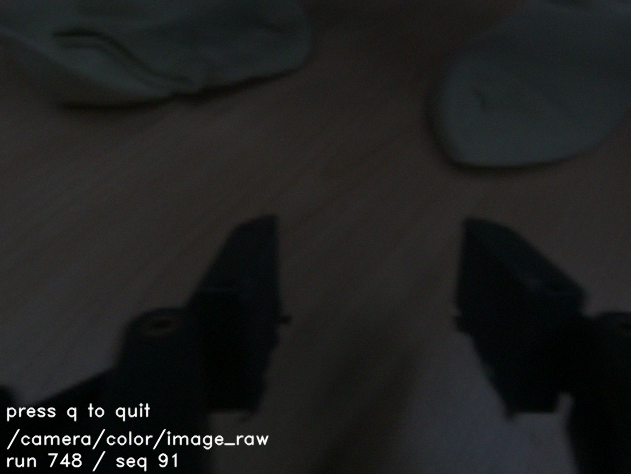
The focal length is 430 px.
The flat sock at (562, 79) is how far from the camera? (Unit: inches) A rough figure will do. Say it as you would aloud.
seven inches

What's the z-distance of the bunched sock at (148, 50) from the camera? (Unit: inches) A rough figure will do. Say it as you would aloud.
six inches

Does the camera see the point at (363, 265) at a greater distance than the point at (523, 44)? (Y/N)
N

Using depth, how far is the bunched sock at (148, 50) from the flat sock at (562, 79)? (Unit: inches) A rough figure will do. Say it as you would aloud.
seven inches

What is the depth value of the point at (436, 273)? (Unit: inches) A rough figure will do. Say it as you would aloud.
five inches

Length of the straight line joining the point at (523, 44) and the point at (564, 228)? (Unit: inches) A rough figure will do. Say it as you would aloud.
four inches

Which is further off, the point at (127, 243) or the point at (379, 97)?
the point at (379, 97)

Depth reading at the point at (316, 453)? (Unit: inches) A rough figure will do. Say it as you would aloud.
four inches

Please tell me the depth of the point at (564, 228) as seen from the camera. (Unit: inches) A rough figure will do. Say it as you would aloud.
six inches

